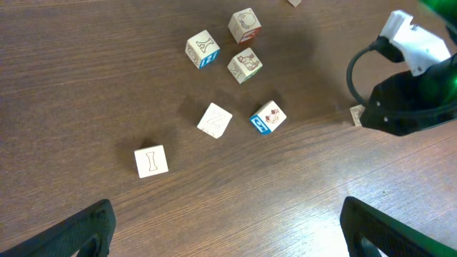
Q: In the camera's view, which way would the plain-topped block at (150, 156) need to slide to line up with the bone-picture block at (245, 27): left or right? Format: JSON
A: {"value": "right"}
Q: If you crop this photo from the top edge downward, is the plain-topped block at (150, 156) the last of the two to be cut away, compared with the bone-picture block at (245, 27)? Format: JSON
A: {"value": "yes"}
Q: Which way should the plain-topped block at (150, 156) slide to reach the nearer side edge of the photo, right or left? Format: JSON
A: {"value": "left"}
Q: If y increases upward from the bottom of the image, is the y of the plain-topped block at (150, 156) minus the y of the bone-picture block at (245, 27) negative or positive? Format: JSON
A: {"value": "negative"}
